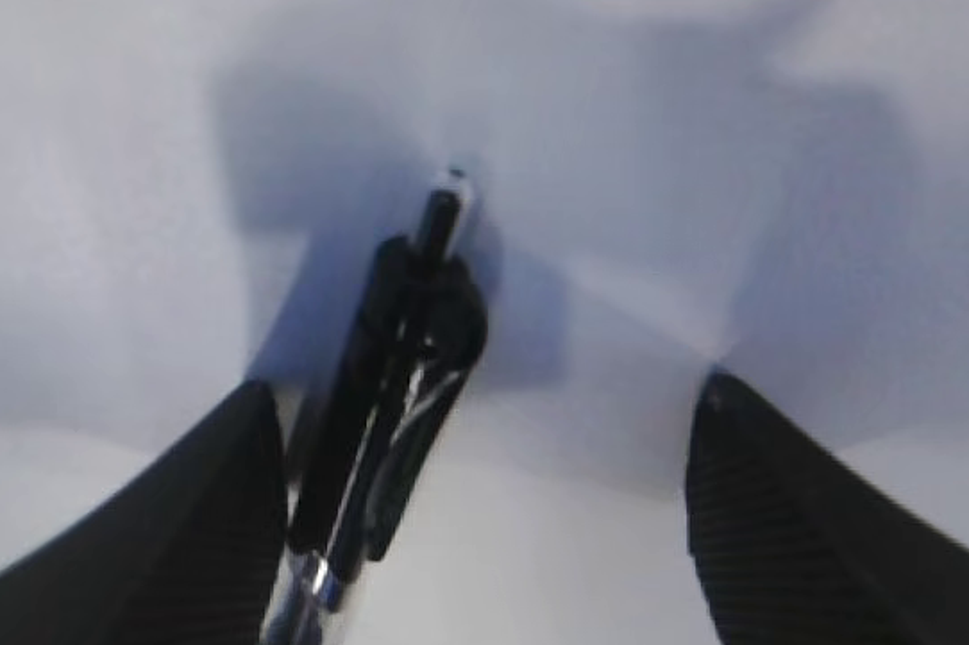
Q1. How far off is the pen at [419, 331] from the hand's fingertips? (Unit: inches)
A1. 0.8 in.

